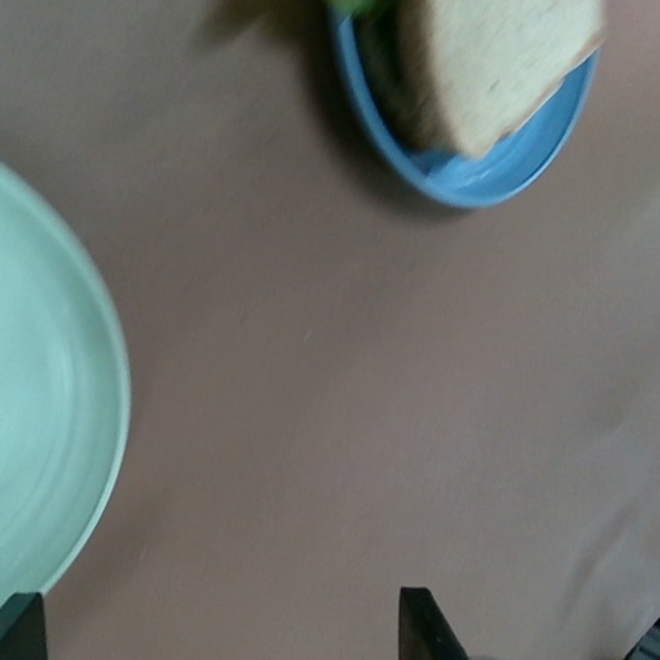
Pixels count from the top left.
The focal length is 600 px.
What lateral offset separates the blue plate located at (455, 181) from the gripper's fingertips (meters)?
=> 0.114 right
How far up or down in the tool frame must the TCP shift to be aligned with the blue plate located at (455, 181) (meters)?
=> 0.154 up
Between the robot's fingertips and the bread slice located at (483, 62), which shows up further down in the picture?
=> the robot's fingertips
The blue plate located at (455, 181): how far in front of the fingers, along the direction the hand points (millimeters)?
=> 174
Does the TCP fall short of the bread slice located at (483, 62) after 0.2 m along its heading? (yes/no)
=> no
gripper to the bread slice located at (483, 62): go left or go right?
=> right
